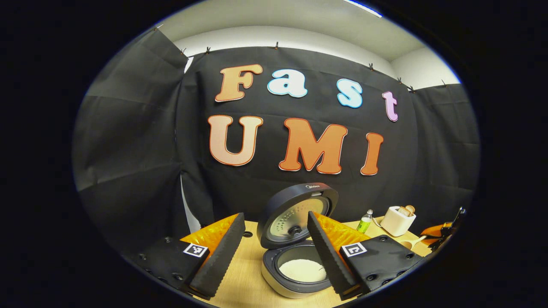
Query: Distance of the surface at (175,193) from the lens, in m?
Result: That's 0.716 meters.
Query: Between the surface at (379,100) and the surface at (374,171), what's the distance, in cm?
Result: Approximately 56.0 centimeters.
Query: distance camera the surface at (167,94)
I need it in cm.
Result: Looks like 58.6 centimeters.
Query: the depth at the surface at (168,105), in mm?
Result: Depth: 623 millimeters.
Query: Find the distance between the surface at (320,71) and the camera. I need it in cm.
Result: Close to 67.6 centimeters.
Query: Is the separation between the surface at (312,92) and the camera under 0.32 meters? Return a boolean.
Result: False
